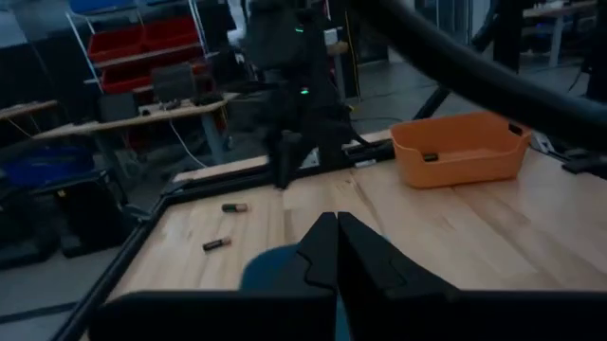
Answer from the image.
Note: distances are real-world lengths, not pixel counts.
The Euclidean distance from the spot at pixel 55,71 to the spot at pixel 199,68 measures 170 centimetres.
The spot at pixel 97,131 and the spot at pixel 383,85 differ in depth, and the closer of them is the spot at pixel 97,131.
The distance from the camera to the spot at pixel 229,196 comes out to 64 centimetres.
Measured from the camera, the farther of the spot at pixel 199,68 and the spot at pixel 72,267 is the spot at pixel 199,68.
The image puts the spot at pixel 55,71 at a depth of 344 centimetres.
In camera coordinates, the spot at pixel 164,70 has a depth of 313 centimetres.
